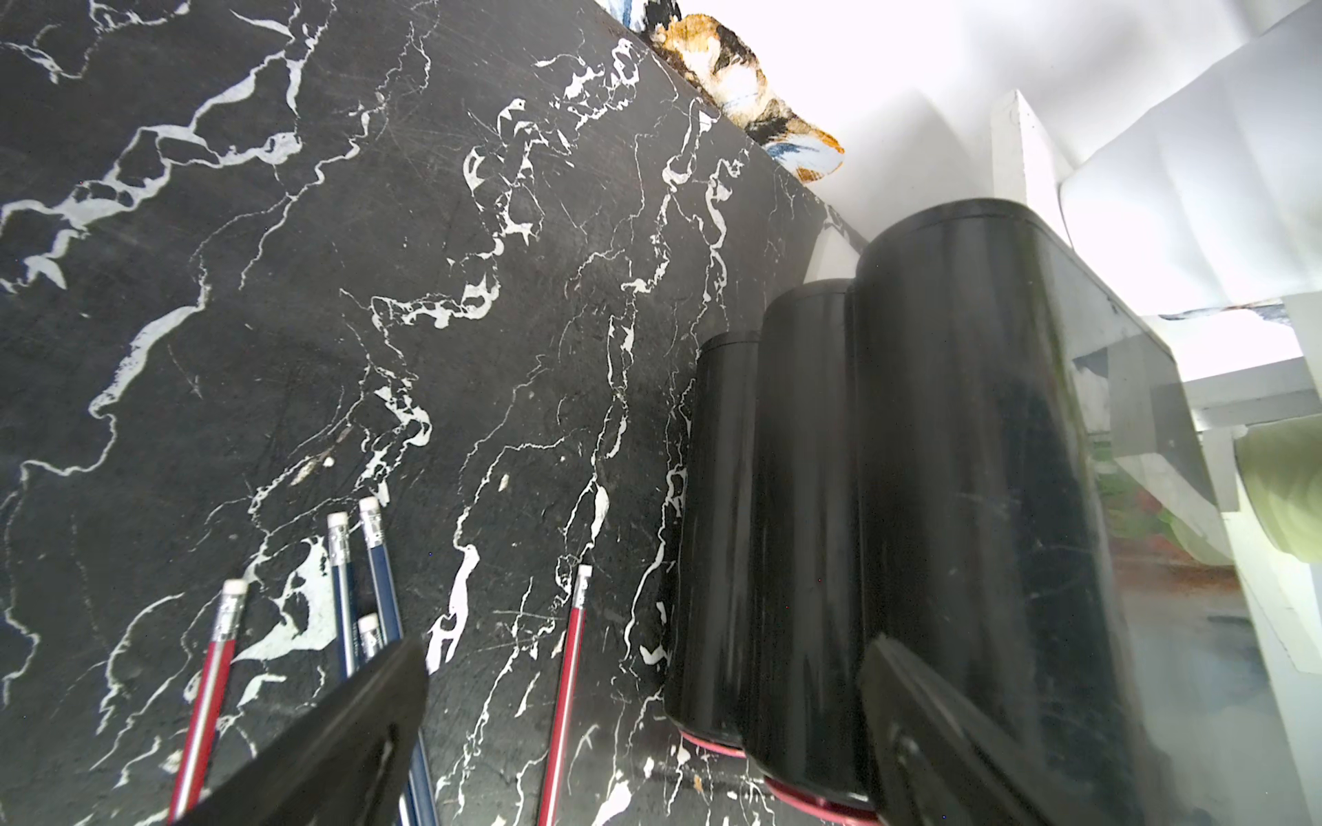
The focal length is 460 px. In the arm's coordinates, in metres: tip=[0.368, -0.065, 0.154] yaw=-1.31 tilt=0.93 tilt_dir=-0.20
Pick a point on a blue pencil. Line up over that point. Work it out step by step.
Blue pencil: at (369, 509)
Going straight down, the gripper lands at: (485, 617)
Error right in the picture ≈ -0.054 m
Error up in the picture ≈ 0.041 m
Picture right, in the arm's axes = (cos(yaw), sin(yaw)) = (cos(-1.31), sin(-1.31)) = (0.258, -0.966)
Picture up, in the arm's axes = (-sin(yaw), cos(yaw)) = (0.966, 0.258)
Move = error right * picture right + error up * picture up = -0.054 * (0.258, -0.966) + 0.041 * (0.966, 0.258) = (0.026, 0.063) m
Target = tip + move = (0.368, -0.065) + (0.026, 0.063) = (0.394, -0.002) m
Distance to move = sqrt(0.026^2 + 0.063^2) = 0.068 m
Lined up to begin with (within 0.02 m)? 0.068 >= 0.02, so no
